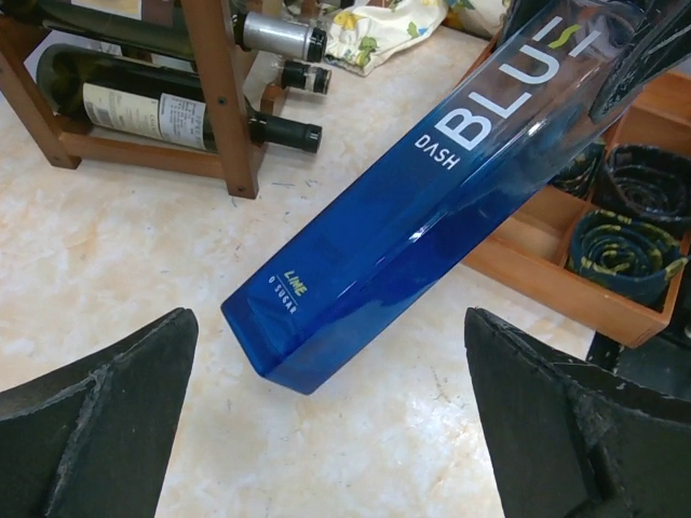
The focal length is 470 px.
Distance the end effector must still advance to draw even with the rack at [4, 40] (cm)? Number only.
30.9
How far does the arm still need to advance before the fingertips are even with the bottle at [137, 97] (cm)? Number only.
33.7
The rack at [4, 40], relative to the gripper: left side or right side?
left
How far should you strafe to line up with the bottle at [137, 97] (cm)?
19.0 to the left
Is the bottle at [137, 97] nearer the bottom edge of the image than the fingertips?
no
